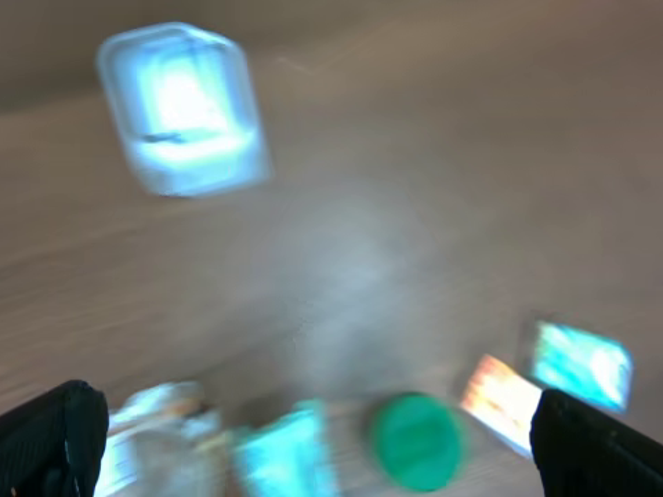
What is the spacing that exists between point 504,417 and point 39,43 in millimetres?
567

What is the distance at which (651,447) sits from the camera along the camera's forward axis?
69 millimetres

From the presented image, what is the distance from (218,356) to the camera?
0.402m

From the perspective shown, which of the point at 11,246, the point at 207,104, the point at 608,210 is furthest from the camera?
the point at 608,210

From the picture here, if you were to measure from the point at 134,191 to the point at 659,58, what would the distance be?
58.9cm

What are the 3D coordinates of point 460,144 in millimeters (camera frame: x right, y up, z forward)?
(133, 108, 470)

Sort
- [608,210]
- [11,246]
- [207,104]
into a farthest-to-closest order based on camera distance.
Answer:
[608,210] → [11,246] → [207,104]

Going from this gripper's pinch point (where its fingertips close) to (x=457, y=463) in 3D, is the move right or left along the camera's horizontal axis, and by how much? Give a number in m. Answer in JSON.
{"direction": "right", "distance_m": 0.093}

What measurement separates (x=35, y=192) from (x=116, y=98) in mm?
125

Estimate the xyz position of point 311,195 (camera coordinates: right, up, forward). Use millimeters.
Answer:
(-20, 53, 446)

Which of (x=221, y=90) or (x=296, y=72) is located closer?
(x=221, y=90)

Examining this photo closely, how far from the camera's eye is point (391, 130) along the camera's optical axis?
469 mm

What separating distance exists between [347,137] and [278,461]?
31.1 centimetres

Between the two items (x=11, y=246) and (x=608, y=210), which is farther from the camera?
(x=608, y=210)

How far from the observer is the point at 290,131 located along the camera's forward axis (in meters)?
0.461

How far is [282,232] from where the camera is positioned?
1.426 ft

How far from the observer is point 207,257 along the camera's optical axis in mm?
424

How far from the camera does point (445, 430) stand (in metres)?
0.320

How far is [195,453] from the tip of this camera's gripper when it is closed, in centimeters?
29.8

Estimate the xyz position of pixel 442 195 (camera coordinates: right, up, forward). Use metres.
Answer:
(0.111, 0.053, 0.455)

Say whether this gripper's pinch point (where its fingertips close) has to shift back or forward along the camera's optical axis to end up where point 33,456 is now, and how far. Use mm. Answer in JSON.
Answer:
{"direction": "back", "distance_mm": 22}

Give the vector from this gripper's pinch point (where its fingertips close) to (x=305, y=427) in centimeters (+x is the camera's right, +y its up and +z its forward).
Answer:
(-1.7, -11.0, 26.5)

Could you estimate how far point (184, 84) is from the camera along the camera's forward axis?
0.379 meters

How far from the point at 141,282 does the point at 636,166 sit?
51.4cm

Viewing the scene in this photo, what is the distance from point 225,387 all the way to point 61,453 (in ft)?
1.080

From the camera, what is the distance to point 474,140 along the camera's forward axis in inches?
18.60
